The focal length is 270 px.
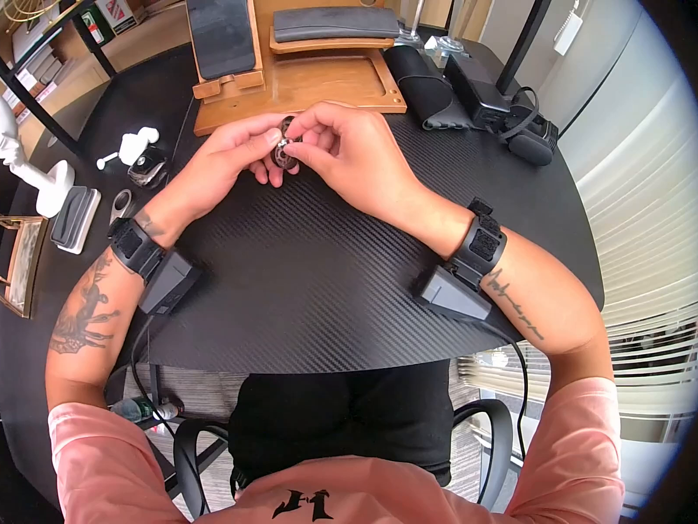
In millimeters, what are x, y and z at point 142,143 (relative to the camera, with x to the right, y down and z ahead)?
(-282, -167, 263)

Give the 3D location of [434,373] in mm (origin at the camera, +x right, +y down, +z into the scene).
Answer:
(162, 202, 448)

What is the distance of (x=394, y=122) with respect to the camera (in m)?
0.31

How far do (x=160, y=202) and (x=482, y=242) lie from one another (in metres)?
0.28

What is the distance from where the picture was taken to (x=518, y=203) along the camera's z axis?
0.32 meters

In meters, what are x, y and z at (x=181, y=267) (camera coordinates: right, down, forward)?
(-0.143, 0.005, 0.199)

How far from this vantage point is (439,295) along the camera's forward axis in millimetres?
210

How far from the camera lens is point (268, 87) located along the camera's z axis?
29.7 cm

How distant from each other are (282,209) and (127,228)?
158 millimetres

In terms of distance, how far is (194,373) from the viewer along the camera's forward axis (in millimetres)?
847

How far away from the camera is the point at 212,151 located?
0.20 m

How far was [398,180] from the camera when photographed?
203mm

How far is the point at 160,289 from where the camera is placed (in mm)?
195

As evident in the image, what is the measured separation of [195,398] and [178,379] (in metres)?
0.10

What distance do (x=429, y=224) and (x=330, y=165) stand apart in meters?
0.09

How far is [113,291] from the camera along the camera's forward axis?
0.579 ft
